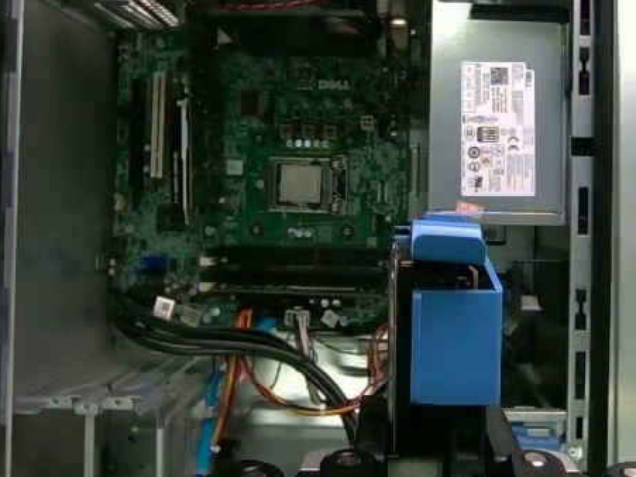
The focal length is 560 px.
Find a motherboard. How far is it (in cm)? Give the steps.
Position in the image: (263, 177)
Edges: (115, 175), (406, 188)
Span in pixels = √((406 − 115)² + (188 − 175)²) = 291 px
Actual span ≈ 23.9 cm
Distance = focal length × actual span / span in pixels = 560 × 23.9 / 291 = 46.0 cm
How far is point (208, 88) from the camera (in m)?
0.426
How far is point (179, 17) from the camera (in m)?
0.422
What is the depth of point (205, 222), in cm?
45.0
